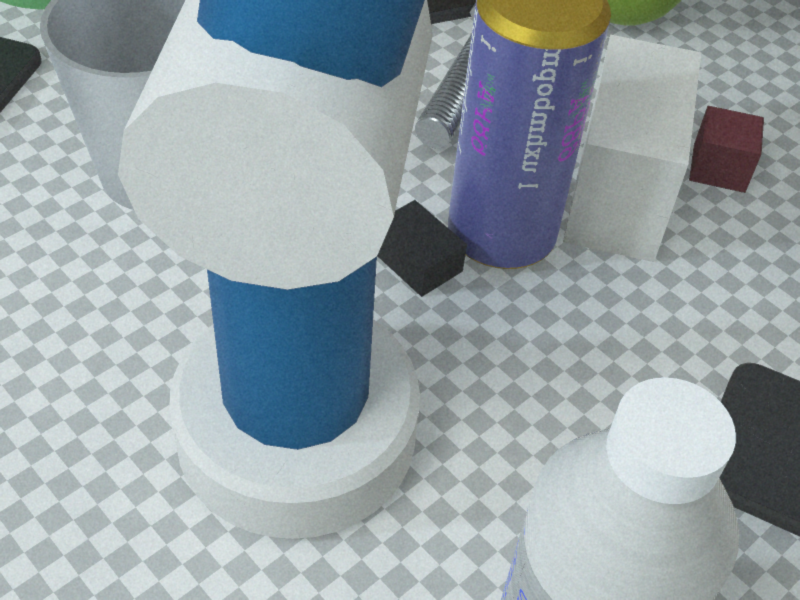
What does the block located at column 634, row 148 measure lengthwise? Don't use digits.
Ten centimetres.
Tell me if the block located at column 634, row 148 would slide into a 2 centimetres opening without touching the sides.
No.
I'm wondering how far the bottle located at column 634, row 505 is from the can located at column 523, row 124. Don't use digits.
Twenty centimetres.
